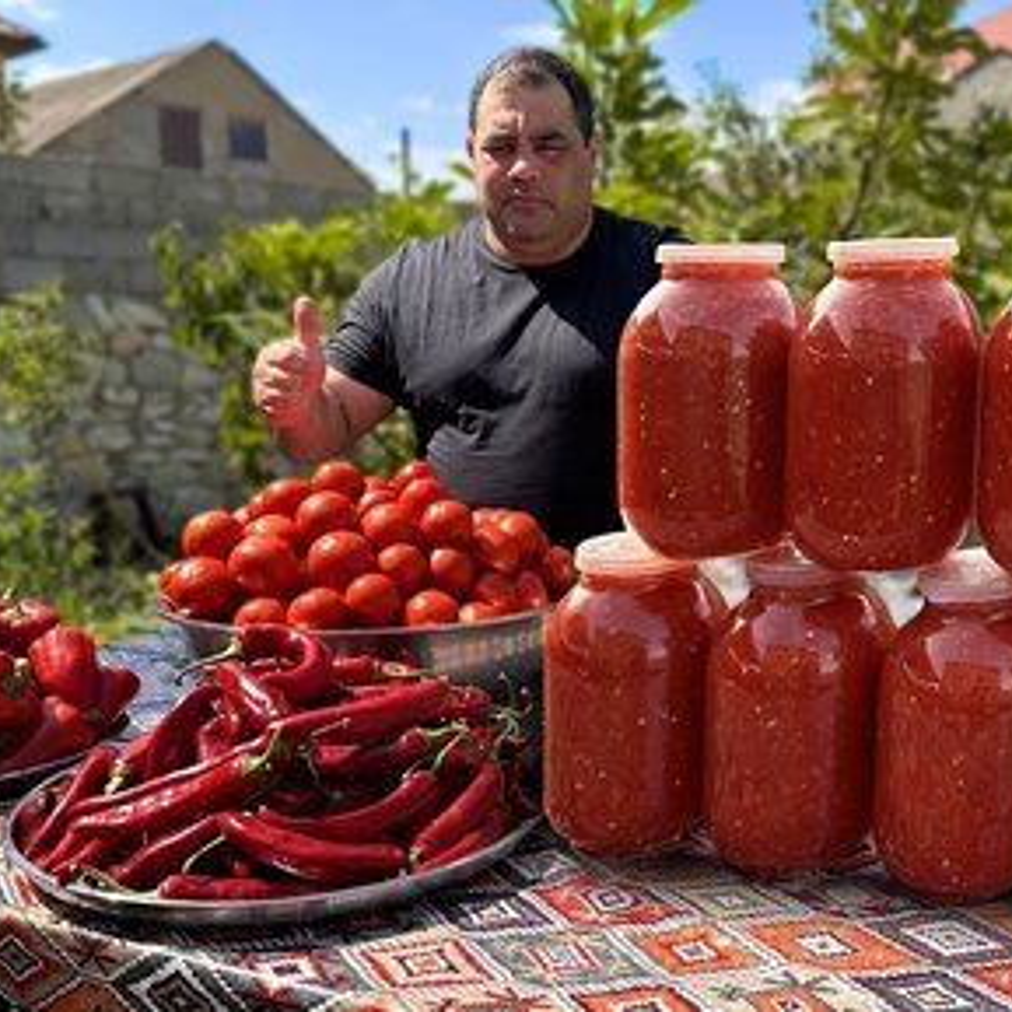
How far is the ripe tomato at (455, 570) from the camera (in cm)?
214.6
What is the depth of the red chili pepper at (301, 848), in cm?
160.3
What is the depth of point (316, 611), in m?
2.07
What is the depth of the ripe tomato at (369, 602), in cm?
208.6
